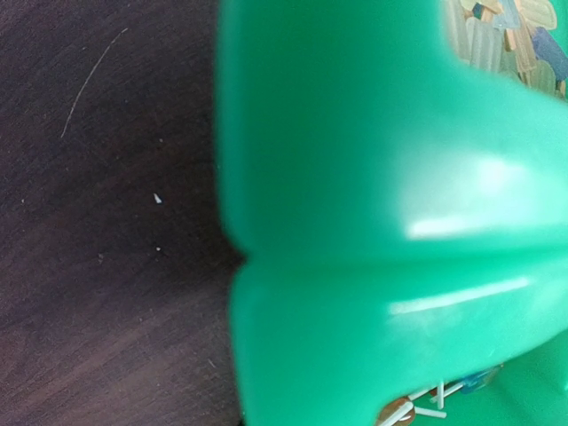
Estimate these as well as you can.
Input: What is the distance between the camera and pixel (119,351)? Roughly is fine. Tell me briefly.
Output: Relative to the camera, pixel (119,351) sits at a depth of 124 millimeters.
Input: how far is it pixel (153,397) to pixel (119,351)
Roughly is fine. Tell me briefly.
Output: A straight line from pixel (153,397) to pixel (119,351) would be 34 millimeters long.
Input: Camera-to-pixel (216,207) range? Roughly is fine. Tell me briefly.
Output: From the viewpoint of this photo, pixel (216,207) is 121 millimeters away.
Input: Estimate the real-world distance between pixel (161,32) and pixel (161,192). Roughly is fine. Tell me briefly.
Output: Going straight from pixel (161,32) to pixel (161,192) covers 69 millimeters.
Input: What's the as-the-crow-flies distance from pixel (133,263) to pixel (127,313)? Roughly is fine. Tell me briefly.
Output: The vector from pixel (133,263) to pixel (127,313) has a length of 27 millimeters.
